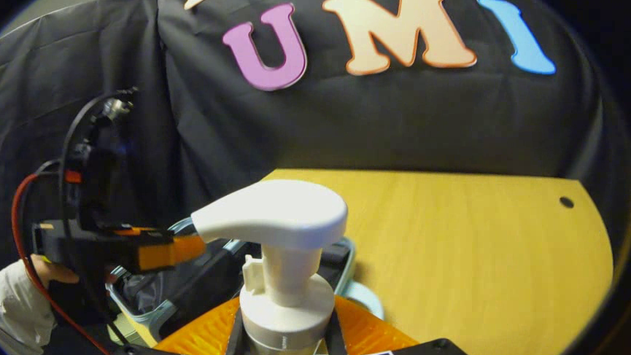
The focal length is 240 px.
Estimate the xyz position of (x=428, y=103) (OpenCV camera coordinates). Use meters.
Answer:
(0.321, -0.236, 0.573)

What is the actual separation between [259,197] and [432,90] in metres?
0.652

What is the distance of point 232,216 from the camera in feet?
0.239

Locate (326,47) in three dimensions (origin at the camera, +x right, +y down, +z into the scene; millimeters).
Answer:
(46, -435, 589)

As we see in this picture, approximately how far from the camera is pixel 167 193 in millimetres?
811

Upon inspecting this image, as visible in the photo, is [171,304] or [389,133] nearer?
[171,304]

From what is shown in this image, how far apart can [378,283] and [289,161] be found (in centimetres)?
59.1

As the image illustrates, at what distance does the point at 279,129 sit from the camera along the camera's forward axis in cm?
77.7

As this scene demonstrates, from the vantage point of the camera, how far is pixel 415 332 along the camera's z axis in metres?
0.234

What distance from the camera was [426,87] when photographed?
55.2 centimetres

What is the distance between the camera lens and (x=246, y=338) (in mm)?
95

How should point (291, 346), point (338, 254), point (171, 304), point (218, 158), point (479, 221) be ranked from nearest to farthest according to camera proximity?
point (291, 346)
point (171, 304)
point (338, 254)
point (479, 221)
point (218, 158)

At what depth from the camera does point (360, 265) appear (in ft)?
1.239

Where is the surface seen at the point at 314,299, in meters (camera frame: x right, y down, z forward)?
(0.001, 0.066, 0.099)

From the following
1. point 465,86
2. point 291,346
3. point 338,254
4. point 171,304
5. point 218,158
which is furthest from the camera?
point 218,158

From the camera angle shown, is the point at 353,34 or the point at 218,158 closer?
the point at 353,34

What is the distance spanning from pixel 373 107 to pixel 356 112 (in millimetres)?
56

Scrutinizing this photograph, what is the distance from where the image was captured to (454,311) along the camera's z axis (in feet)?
0.814

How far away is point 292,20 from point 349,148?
0.502 meters

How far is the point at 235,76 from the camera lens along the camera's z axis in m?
0.729

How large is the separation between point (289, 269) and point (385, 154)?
0.669m

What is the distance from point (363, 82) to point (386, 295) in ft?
1.942

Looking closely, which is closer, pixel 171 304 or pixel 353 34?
pixel 171 304
